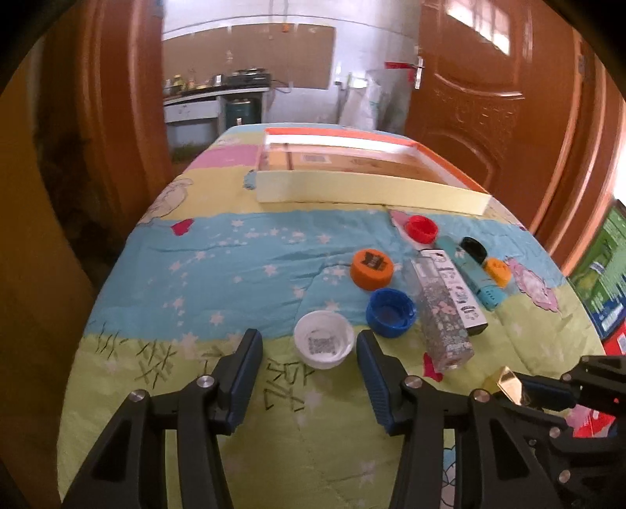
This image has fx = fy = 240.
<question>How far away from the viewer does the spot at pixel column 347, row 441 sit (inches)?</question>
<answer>approx. 3.5 in</answer>
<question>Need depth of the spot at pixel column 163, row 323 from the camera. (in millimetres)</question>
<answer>approx. 122 mm</answer>
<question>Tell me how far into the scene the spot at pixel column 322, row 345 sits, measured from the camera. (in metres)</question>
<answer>approx. 0.118 m</answer>
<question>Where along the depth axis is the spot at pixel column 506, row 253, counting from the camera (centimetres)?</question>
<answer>approx. 20.8 cm</answer>
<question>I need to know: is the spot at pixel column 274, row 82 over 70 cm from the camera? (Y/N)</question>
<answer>Y</answer>
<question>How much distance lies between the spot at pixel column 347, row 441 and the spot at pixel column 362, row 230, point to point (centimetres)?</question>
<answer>approx. 16.3 cm</answer>
